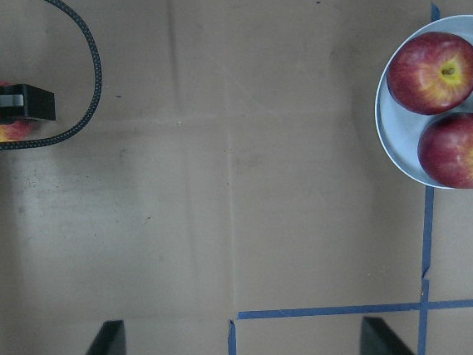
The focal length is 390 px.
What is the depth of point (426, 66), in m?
0.357
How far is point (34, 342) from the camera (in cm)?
48.1
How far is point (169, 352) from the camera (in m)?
0.486
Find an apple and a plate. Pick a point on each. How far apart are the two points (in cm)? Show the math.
Apple: pixel (432, 70), depth ≈ 35.7 cm
Plate: pixel (399, 126), depth ≈ 43.2 cm
Difference across the image ≈ 4.1 cm
Depth difference = 43.2 − 35.7 = 7.5 cm
Distance = √(difference across the image² + depth difference²) = √(4.1² + 7.5²) = 8.5 cm
